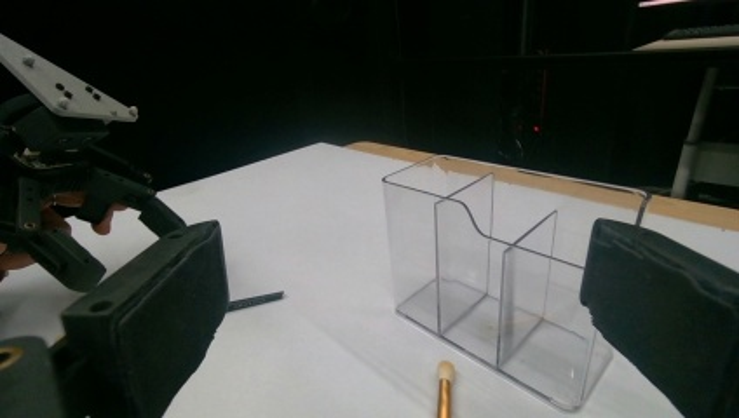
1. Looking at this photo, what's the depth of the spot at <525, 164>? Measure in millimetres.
1977
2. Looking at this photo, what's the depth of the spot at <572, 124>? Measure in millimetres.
1770
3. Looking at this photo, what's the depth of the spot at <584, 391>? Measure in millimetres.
186
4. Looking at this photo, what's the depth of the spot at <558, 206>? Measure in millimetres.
219
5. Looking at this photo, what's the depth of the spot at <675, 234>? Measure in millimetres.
327
